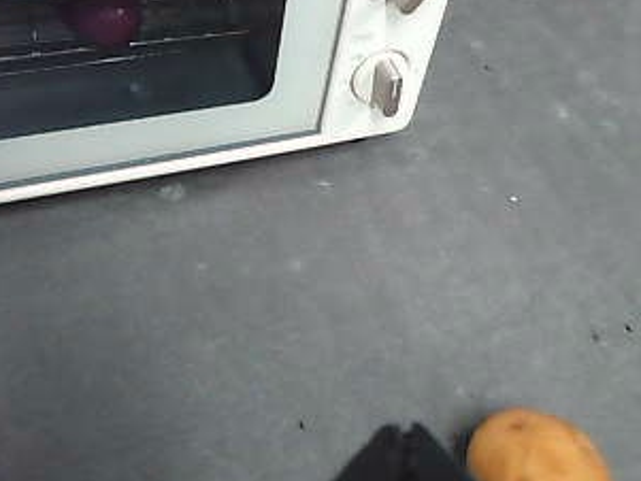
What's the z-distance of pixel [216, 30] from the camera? around 50.4 centimeters
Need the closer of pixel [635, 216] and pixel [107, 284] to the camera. pixel [107, 284]
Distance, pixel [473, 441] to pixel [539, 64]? around 35.4 centimeters
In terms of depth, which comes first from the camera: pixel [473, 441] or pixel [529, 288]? pixel [473, 441]
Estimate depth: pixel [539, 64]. around 73.0 centimeters
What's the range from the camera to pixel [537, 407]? around 53.2 centimeters
